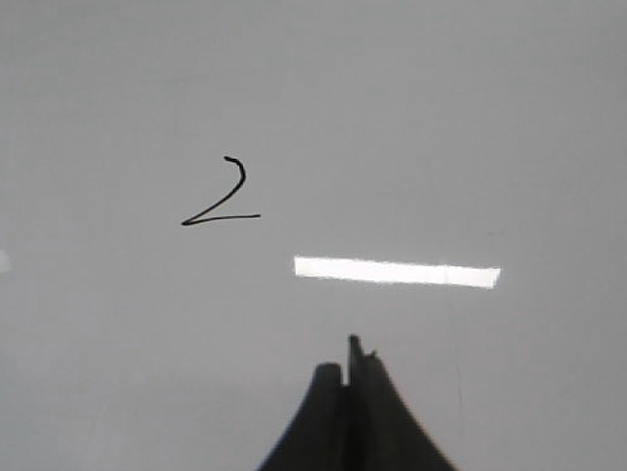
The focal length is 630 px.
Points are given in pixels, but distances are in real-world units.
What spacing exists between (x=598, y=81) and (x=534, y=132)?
5.4 cm

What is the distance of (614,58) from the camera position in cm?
39.4

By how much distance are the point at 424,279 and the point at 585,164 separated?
123 mm

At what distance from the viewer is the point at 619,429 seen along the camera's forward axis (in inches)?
13.77

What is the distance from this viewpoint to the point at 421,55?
40.0 centimetres

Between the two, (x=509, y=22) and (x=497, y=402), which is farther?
(x=509, y=22)

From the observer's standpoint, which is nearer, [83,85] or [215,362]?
[215,362]

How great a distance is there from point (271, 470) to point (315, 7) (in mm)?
375

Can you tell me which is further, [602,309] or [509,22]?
[509,22]

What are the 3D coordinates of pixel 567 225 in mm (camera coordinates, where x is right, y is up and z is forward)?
(152, 6, 373)

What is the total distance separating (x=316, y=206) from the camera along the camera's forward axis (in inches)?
15.08

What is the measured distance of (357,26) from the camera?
406 millimetres

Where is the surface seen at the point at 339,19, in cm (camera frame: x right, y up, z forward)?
(1.7, 13.9, 40.7)

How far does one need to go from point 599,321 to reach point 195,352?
23.5 centimetres

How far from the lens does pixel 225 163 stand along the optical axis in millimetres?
392

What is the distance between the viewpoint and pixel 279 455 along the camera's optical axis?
0.271 feet

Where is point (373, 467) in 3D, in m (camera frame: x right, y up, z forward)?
(0.007, -0.029, 0.079)

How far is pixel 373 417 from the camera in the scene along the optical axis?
0.090 metres

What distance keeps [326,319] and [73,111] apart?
204 millimetres

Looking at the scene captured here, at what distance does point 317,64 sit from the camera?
1.320 ft

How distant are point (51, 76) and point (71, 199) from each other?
0.082 metres
